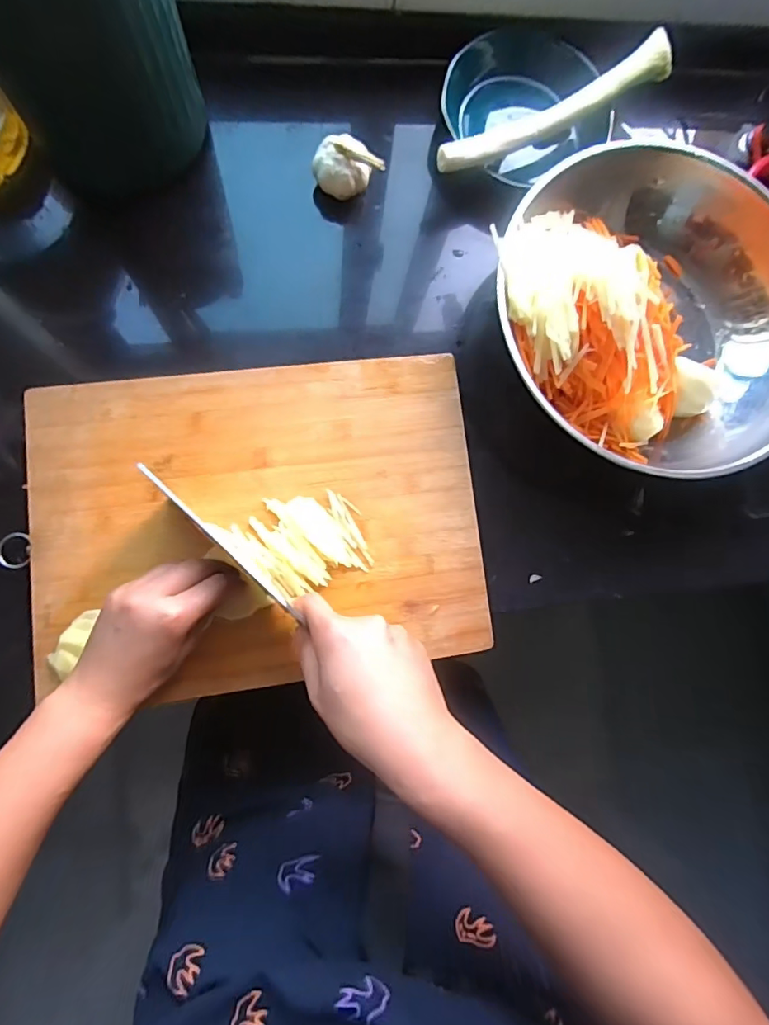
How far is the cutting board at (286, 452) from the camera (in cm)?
44.1
